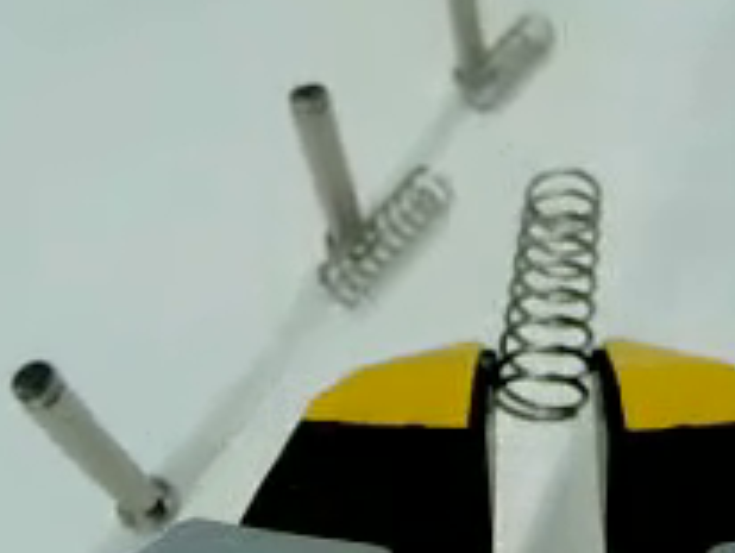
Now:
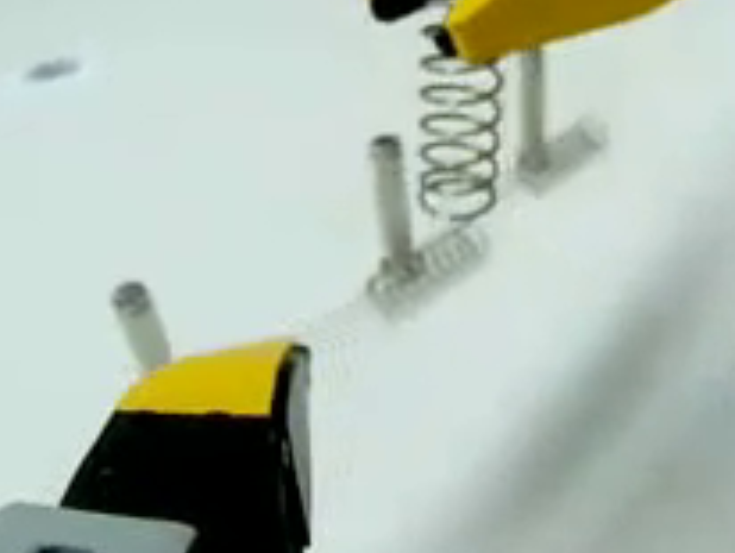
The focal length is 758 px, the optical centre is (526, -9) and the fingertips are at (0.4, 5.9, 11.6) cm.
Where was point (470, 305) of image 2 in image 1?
[446, 273]
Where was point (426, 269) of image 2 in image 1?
[382, 238]
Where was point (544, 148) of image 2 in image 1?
[485, 60]
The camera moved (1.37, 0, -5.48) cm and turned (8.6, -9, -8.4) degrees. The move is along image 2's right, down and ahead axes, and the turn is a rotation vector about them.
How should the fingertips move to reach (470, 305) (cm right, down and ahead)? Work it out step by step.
Same point in image 1: (446, 273)
Lens distortion: too large to triangulate
Depth by eye ≈ 25.8 cm
Right of the camera ≈ -2.0 cm
Down from the camera ≈ 11.4 cm
Offset = (right, down, depth) − fingertips = (-2.0, 11.4, 25.8) − (0.4, 5.9, 11.6) = (-2.4, 5.5, 14.2) cm
Is that point where the fingertips would close? no
